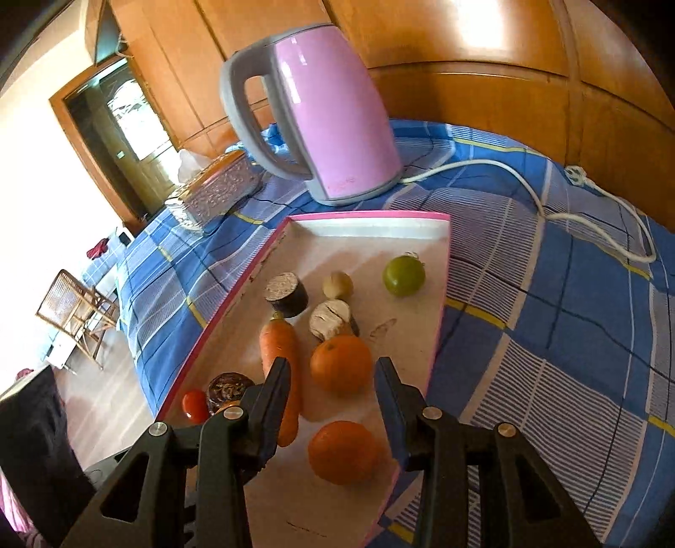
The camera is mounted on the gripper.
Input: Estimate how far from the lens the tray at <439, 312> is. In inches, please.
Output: ~6.1 inches
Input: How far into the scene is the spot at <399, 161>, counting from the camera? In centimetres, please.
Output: ~30.7 centimetres
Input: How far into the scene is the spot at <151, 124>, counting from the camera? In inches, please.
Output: ~92.5 inches
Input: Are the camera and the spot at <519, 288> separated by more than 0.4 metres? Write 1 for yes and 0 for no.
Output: 0
